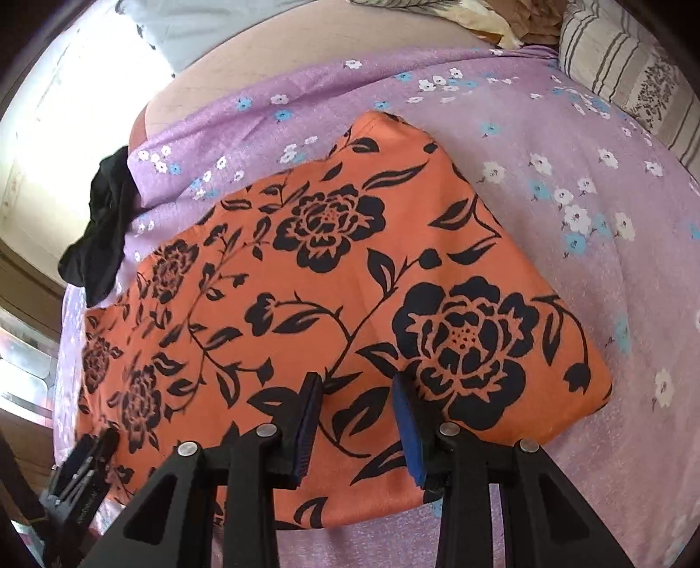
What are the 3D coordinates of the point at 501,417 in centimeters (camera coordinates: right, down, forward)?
(5.7, 4.3, 8.7)

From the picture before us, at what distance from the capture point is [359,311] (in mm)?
134

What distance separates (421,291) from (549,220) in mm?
108

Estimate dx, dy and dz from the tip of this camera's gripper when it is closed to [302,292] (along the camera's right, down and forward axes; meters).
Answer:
(-0.031, -0.044, 0.020)

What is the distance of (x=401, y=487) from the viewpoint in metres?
0.09

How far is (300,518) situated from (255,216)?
20.6 centimetres

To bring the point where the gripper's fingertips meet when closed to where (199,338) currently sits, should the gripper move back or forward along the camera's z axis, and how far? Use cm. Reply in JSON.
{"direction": "forward", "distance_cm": 3.1}

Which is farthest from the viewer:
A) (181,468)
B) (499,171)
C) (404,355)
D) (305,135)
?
(305,135)

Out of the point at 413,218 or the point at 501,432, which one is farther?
the point at 413,218

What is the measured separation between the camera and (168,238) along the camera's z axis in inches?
11.16

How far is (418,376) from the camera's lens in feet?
0.36

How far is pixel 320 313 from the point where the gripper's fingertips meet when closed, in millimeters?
40

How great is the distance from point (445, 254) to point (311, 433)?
10.0cm

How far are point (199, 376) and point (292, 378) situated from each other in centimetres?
7.1

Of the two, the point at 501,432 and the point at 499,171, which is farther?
the point at 499,171

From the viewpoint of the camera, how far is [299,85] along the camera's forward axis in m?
0.27

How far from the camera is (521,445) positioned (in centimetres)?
6.3

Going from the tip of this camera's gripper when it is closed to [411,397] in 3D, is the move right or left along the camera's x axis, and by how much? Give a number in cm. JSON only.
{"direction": "right", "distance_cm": 2.0}

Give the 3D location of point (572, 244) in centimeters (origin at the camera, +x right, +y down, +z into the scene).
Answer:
(13.6, -3.9, 12.3)

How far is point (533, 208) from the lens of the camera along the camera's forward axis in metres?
0.14

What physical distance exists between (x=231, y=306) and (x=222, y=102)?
333 mm

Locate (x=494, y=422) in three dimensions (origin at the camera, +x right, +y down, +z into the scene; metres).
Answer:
(0.054, 0.045, 0.087)

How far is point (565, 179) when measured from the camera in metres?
0.14

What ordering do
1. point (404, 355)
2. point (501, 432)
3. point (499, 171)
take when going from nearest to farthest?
point (501, 432), point (404, 355), point (499, 171)

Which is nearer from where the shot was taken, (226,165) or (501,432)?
(501,432)

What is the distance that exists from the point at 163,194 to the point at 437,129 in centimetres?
44.3

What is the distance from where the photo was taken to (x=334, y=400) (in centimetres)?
11.8
